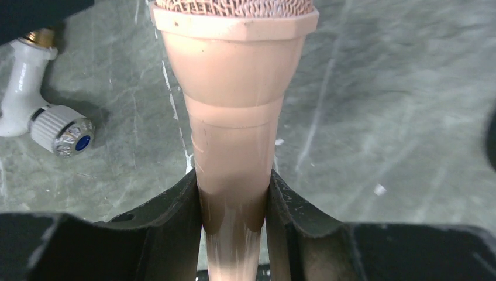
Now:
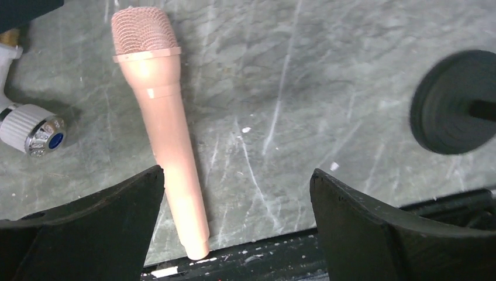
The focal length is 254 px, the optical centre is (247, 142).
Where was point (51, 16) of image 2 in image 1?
[85, 17]
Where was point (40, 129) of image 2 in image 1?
[67, 131]
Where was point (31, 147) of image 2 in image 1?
[58, 148]
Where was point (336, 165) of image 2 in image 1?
[382, 188]
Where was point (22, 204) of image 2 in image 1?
[55, 200]
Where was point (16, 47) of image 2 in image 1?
[50, 48]
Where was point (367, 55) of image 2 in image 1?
[432, 61]
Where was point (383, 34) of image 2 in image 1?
[457, 35]
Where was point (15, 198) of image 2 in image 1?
[49, 194]
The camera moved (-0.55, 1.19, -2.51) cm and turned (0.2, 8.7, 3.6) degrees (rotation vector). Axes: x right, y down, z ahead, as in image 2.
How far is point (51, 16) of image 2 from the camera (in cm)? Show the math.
In image 1: (85, 17)
Lens distortion: small
Corrected for the turn = (85, 17) rotated by (-0.2, -8.7, -3.6) degrees = (16, 16)
Shift in x = 16 - 51 = -35 px
Pixels from centre = 16 - 247 = -231 px
Depth = (focal length * move right - pixels from centre * move ahead) / shift = (254 * (-0.55) - (-231) * (-2.51)) / (-35) = (-139.7 - 579.81) / (-35) = -719.51 / (-35) = 20.6 cm
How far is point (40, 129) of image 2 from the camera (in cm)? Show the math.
In image 1: (67, 131)
Lens distortion: small
Corrected for the turn = (67, 131) rotated by (-0.2, -8.7, -3.6) degrees = (1, 145)
Shift in x = 1 - 40 = -39 px
Pixels from centre = 1 - 247 = -246 px
Depth = (focal length * move right - pixels from centre * move ahead) / shift = (254 * (-0.55) - (-246) * (-2.51)) / (-39) = (-139.7 - 617.46) / (-39) = -757.16 / (-39) = 19.4 cm
